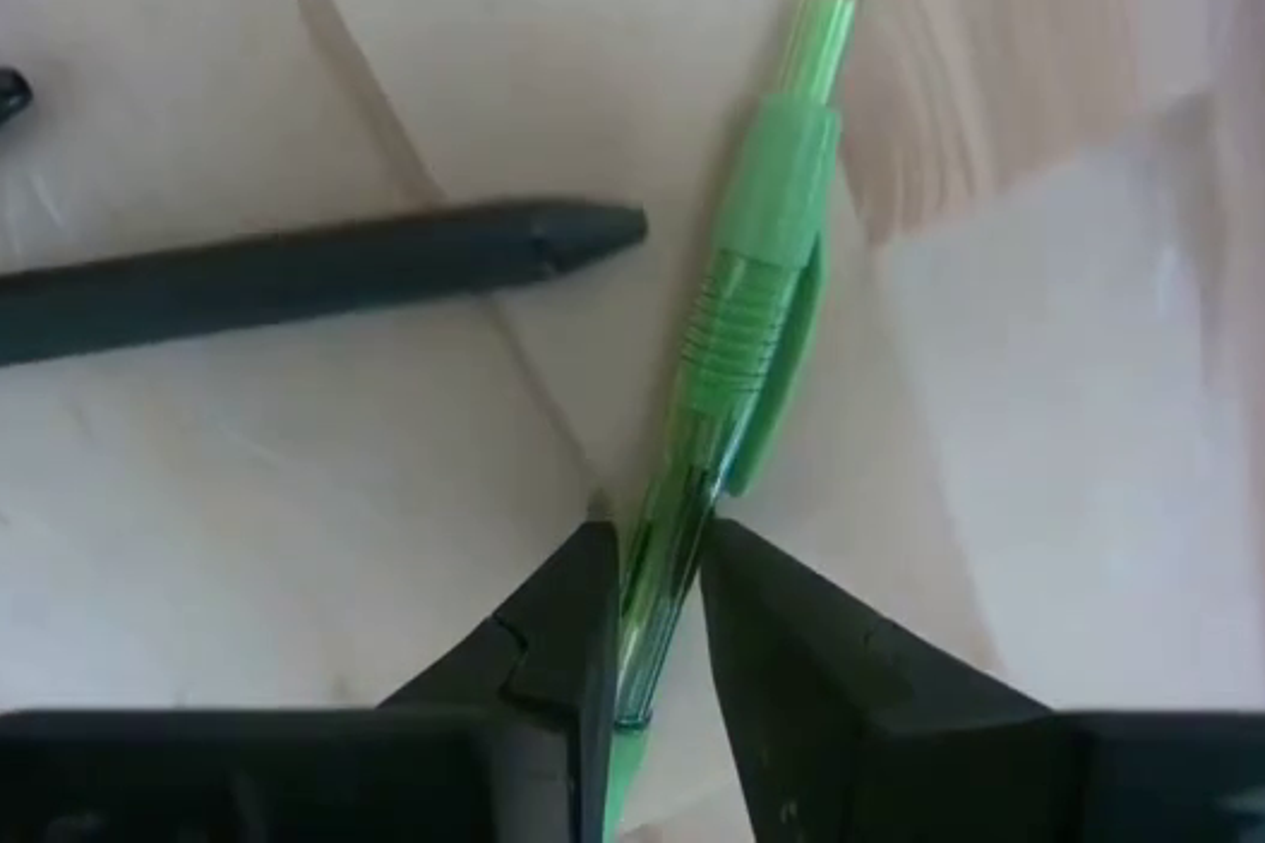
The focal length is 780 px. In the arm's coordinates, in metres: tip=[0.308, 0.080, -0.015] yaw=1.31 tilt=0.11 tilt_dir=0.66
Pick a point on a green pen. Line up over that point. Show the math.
Green pen: pixel (742, 339)
Where the gripper would land: (664, 549)
Gap right in the image ≈ 0.007 m
Gap up in the image ≈ 0.032 m
Image right, in the arm's axes = (cos(yaw), sin(yaw)) = (cos(1.31), sin(1.31)) = (0.258, 0.966)
Image up, in the arm's axes = (-sin(yaw), cos(yaw)) = (-0.966, 0.258)
Move = gap right × image right + gap up × image up = 0.007 × (0.258, 0.966) + 0.032 × (-0.966, 0.258) = (-0.029, 0.015) m
Target = tip + move = (0.308, 0.080) + (-0.029, 0.015) = (0.279, 0.095) m
Distance to move = √((-0.029)² + 0.015²) = 0.033 m
Lined up already (within 0.02 m)? 0.033 ≥ 0.02, so no
